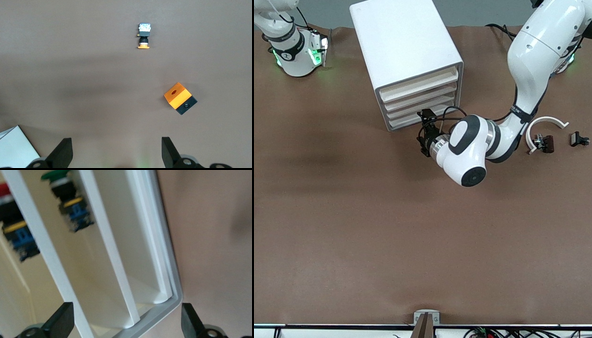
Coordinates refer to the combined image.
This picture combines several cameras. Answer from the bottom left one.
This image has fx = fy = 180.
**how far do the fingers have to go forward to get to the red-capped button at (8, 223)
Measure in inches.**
1.0 inches

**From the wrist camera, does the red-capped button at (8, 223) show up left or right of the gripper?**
left

